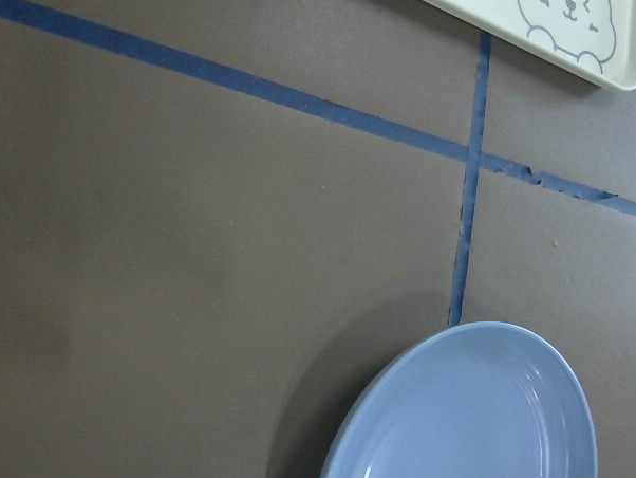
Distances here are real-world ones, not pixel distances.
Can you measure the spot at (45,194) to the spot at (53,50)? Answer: About 0.058 meters.
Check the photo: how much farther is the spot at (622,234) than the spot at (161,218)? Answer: About 0.146 meters.
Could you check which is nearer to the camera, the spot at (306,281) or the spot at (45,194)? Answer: The spot at (45,194).
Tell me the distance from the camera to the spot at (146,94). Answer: About 0.212 meters.
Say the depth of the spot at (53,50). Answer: About 0.196 meters.
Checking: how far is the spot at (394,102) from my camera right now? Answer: About 0.270 meters.
